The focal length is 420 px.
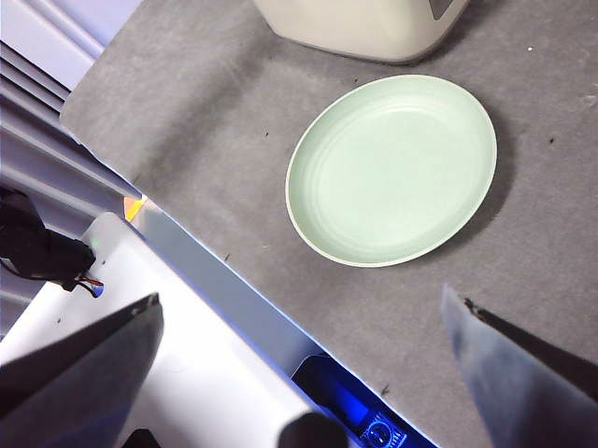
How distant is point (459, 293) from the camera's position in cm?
33.8

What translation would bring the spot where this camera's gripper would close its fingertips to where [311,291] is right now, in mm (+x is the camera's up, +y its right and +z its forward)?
(-40, 5, 265)

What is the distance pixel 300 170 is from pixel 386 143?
92 millimetres

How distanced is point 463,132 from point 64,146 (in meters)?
1.478

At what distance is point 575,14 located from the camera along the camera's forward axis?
0.380 metres

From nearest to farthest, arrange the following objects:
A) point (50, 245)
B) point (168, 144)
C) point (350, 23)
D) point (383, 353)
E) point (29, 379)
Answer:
point (29, 379) < point (383, 353) < point (350, 23) < point (50, 245) < point (168, 144)

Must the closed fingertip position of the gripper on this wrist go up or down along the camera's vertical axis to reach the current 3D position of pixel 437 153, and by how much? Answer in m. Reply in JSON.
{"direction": "up", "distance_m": 0.089}

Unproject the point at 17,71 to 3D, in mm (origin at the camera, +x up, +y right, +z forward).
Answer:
(456, -868, 1264)

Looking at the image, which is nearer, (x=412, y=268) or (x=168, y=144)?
(x=412, y=268)

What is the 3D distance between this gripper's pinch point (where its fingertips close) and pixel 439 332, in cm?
23.4

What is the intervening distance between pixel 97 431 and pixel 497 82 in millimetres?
411

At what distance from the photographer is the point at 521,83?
38.0 cm

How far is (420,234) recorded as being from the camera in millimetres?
365

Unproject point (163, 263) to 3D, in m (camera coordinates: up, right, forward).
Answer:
(-0.048, -0.168, 0.498)

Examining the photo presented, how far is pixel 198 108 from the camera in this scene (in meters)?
0.589

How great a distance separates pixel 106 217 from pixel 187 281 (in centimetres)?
18.9

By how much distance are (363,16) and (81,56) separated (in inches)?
49.05

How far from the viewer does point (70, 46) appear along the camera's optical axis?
1.289 metres

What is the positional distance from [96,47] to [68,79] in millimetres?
143

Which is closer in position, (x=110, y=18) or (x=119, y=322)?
(x=119, y=322)

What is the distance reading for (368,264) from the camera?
0.356m

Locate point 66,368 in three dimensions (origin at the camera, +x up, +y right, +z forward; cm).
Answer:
(-2.9, -4.8, 8.4)

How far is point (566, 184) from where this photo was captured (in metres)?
0.330

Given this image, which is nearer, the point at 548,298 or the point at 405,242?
the point at 548,298

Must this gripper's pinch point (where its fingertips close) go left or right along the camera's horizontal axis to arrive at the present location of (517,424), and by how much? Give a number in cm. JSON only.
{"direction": "right", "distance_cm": 4.9}

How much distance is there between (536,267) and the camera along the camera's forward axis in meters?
0.318

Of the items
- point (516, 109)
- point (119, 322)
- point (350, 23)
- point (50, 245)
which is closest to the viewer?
point (119, 322)
